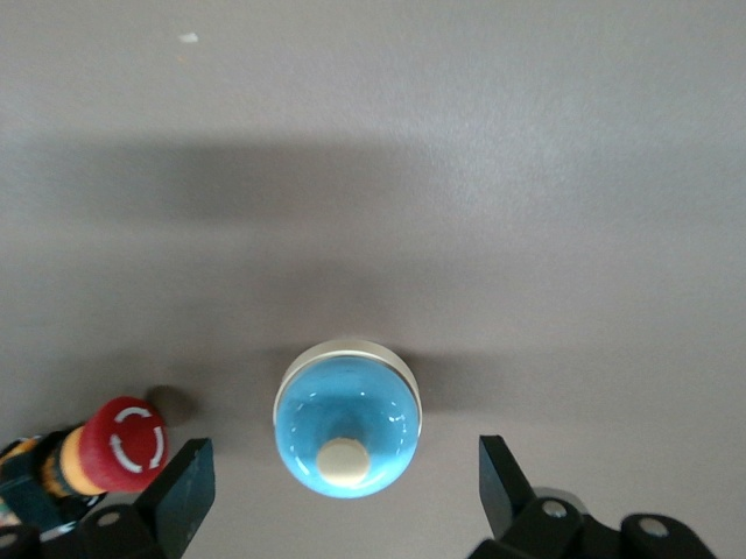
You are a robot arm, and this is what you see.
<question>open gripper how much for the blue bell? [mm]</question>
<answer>~57 millimeters</answer>
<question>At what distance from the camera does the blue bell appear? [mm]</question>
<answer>~161 millimeters</answer>
